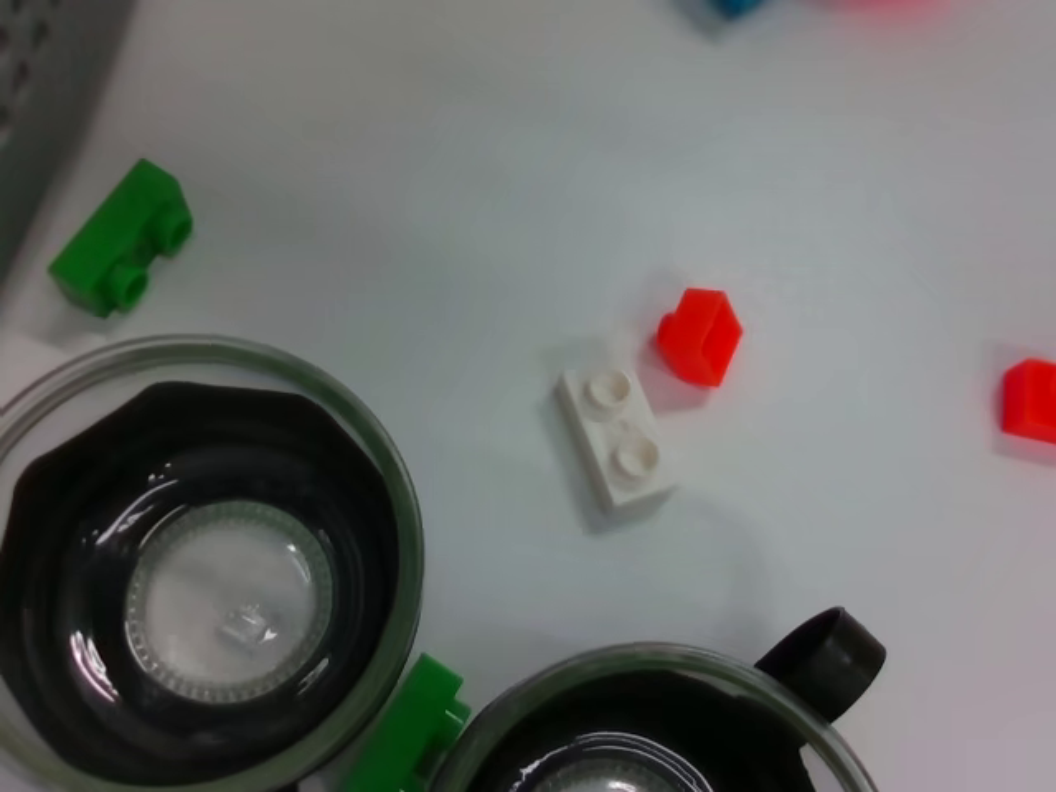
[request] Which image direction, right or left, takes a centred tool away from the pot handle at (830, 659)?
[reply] left
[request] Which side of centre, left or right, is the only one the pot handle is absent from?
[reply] left
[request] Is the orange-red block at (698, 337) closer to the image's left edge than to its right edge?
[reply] no
